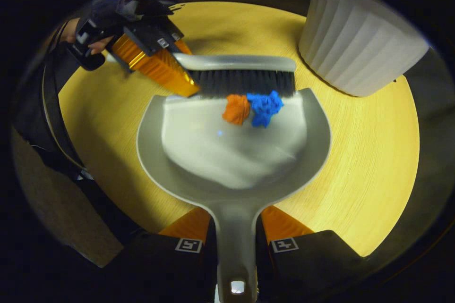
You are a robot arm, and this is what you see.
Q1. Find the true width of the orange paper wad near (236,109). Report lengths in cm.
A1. The width of the orange paper wad near (236,109) is 3.0 cm.

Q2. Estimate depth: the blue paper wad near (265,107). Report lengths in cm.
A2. The z-distance from the camera to the blue paper wad near (265,107) is 18.0 cm.

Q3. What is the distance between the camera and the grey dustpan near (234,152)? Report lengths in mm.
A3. The estimated depth of the grey dustpan near (234,152) from the camera is 176 mm.

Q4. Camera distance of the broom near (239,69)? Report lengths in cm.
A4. The broom near (239,69) lies at roughly 16.7 cm from the camera.

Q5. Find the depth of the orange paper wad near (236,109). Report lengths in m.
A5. Along the camera's viewing axis, the orange paper wad near (236,109) is 0.181 m out.

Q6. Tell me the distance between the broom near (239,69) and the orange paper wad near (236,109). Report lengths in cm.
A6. The broom near (239,69) and the orange paper wad near (236,109) are 5.7 cm apart.

